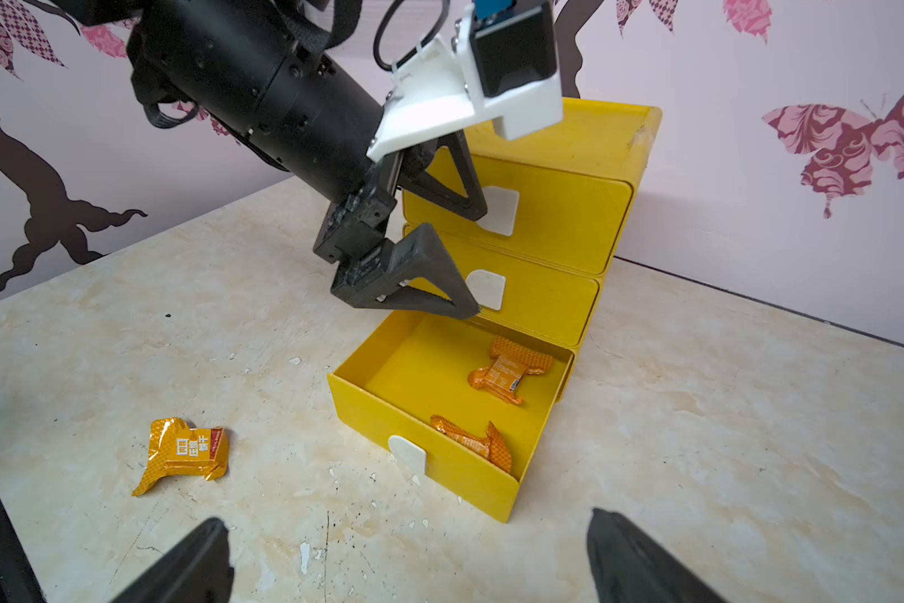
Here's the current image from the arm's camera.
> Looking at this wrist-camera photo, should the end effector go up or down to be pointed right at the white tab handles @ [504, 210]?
up
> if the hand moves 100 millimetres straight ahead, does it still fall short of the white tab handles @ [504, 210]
yes
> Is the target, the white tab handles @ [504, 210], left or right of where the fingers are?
right
